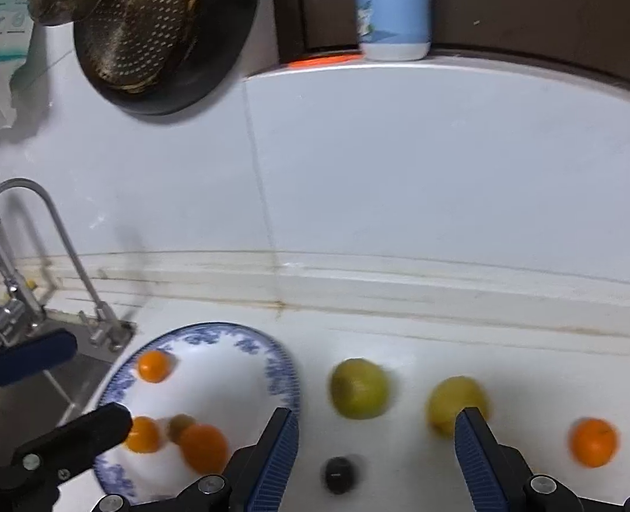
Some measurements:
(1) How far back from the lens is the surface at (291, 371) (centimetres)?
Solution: about 30.2 centimeters
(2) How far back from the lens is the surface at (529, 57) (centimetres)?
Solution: about 25.3 centimeters
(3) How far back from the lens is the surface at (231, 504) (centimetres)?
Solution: about 6.4 centimeters
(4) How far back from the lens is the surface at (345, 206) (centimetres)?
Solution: about 33.0 centimeters
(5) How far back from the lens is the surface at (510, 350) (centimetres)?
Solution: about 29.7 centimeters
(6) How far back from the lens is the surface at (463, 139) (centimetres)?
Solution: about 26.1 centimeters
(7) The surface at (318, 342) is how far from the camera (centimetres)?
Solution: about 34.8 centimeters
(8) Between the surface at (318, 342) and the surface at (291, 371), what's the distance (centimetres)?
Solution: about 5.4 centimeters
